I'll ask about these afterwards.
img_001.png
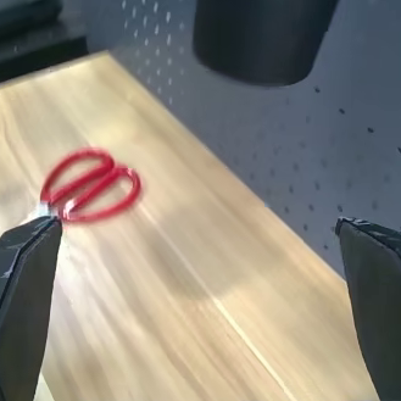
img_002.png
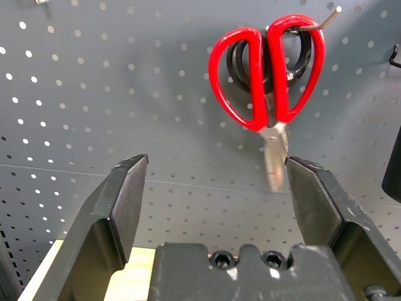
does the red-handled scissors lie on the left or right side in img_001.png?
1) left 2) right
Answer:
1
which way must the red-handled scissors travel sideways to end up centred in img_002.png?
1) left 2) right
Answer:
1
